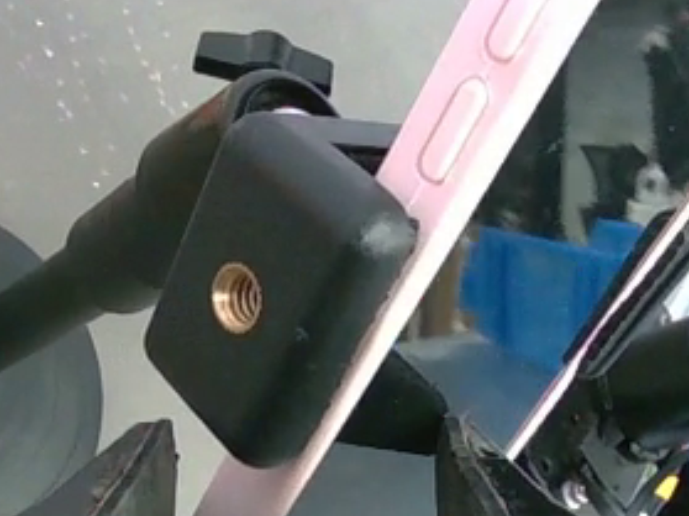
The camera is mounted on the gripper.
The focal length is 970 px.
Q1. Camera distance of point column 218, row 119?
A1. about 0.144 m

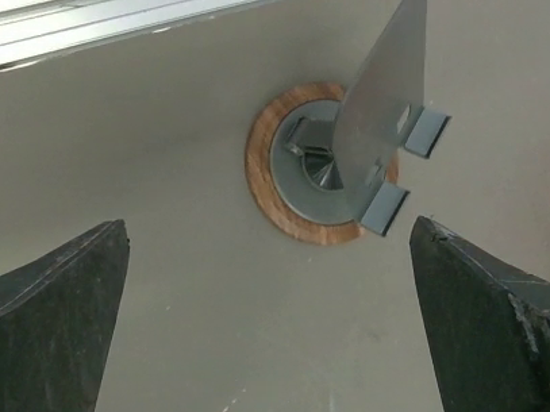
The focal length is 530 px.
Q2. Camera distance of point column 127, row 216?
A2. about 0.275 m

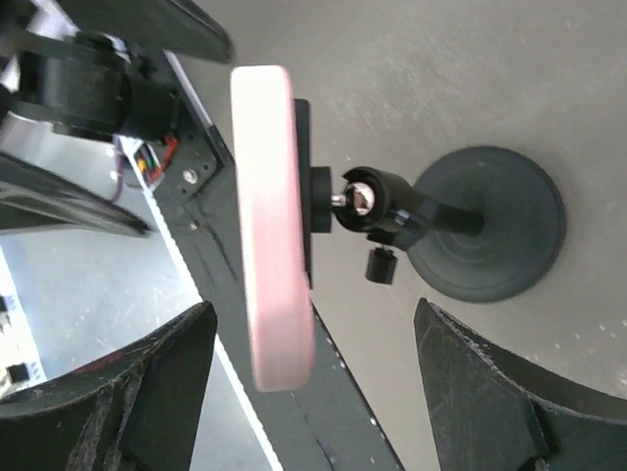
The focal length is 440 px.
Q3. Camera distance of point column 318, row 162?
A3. about 0.396 m

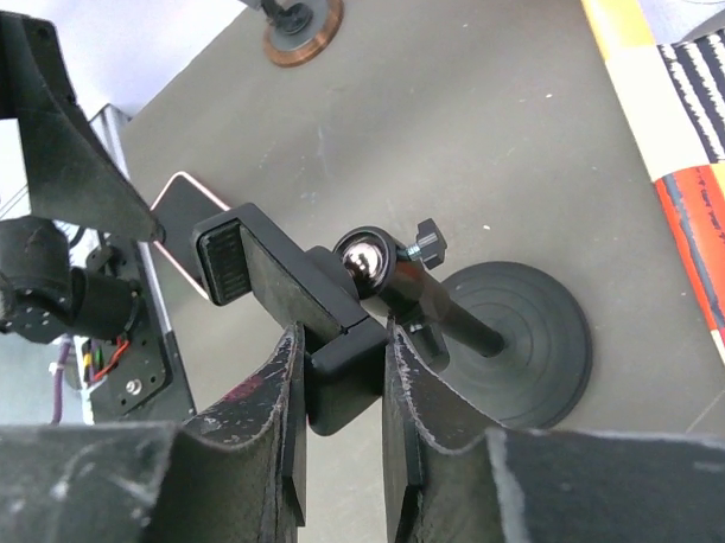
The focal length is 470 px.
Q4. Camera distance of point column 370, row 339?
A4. about 0.120 m

